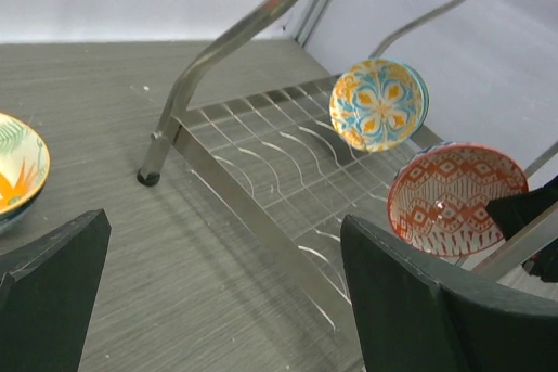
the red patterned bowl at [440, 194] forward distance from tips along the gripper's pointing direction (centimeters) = 15.5
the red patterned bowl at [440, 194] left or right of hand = right
